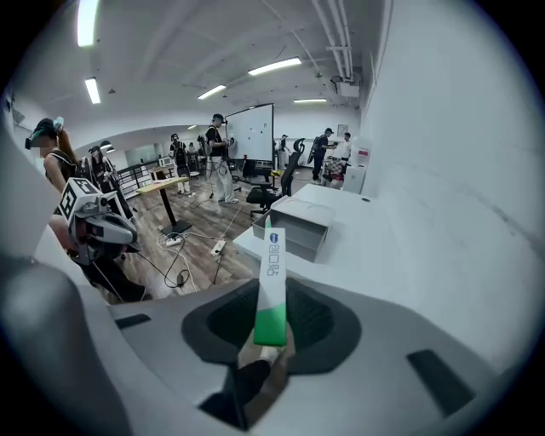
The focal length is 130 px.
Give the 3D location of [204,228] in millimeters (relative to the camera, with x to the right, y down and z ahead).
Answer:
(-997, 175, 1737)

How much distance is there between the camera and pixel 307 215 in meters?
0.470

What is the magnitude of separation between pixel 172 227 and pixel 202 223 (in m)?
0.480

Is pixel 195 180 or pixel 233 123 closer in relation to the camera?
pixel 233 123

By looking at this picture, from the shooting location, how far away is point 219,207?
2316 millimetres

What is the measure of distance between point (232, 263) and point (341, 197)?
1.157 metres

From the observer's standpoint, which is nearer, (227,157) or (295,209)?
(295,209)

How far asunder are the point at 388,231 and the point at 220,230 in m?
1.781

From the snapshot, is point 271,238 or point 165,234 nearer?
point 271,238

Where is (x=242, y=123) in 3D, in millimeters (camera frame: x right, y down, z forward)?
(-539, -1614, 1917)

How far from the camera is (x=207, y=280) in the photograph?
41.09 inches

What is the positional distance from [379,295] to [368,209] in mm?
594

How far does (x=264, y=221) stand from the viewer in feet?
1.626

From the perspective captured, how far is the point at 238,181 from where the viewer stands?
3775 millimetres

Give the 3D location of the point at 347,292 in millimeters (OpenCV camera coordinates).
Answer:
(193, 199, 280)

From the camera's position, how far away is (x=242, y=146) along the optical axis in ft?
7.001

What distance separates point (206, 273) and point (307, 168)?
227.96 inches

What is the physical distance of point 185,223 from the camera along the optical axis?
1778 millimetres

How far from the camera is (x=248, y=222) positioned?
188.5cm

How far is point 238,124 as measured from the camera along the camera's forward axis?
1.959 m

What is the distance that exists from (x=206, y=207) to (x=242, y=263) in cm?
160.7

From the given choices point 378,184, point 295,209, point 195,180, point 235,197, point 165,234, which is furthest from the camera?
point 195,180

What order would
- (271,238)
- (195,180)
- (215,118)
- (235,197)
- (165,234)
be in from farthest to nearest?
(195,180)
(235,197)
(215,118)
(165,234)
(271,238)
